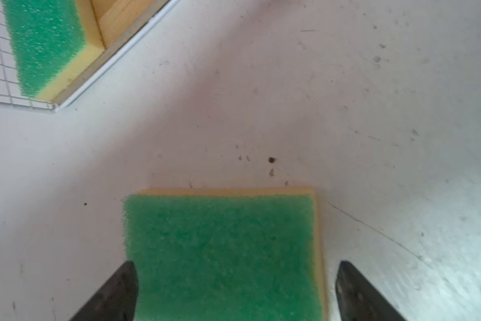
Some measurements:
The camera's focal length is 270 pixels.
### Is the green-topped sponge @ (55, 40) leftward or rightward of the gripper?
Left

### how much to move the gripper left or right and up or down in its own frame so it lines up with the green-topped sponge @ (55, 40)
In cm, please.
Left by 11.9 cm, up by 5.6 cm

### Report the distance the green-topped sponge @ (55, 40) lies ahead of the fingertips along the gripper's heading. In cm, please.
12.1 cm

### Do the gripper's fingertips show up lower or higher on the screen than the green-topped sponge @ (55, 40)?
Lower

